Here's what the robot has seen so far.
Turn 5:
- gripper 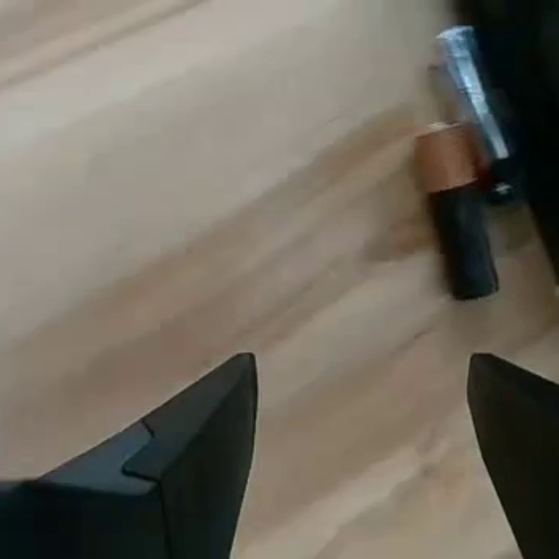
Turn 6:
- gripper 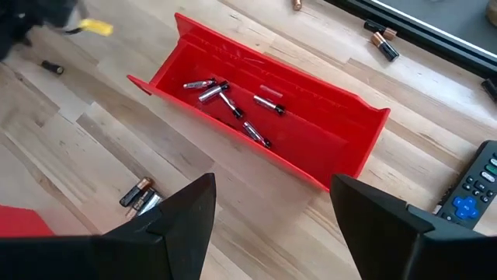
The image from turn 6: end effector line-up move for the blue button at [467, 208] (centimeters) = right 24; down 12
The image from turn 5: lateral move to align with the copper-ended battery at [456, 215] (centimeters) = right 3
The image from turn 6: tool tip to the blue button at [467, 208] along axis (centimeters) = 15
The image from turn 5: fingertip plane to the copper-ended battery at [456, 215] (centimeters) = 5
